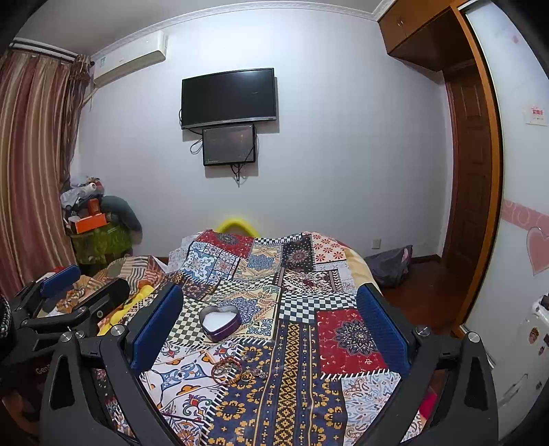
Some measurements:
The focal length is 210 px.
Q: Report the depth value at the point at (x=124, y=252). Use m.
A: 1.591 metres.
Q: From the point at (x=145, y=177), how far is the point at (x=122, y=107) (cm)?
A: Roughly 76.3 centimetres in a straight line.
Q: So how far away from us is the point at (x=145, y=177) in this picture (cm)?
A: I'd estimate 156.2 centimetres.
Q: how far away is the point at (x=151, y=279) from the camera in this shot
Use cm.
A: Close to 100.5 centimetres.
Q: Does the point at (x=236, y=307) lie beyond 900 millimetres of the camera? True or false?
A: False
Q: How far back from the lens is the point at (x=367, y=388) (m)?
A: 0.232 metres from the camera.
